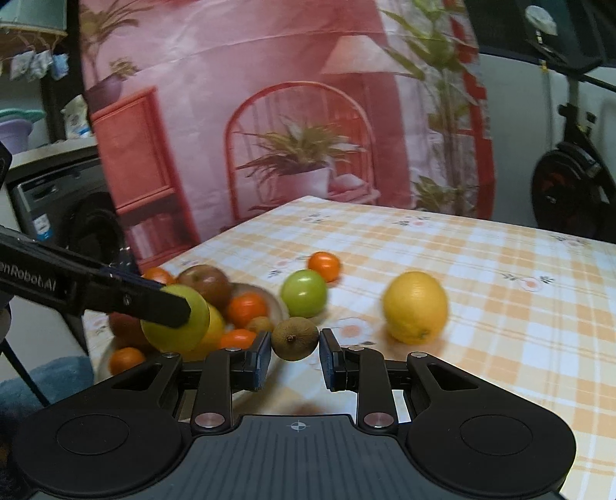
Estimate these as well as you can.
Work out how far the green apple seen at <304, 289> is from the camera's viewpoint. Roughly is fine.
26 cm
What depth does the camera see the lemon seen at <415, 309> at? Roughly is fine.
19 cm
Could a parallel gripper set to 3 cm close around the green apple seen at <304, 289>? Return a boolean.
false
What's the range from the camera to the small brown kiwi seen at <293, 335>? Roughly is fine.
14 cm
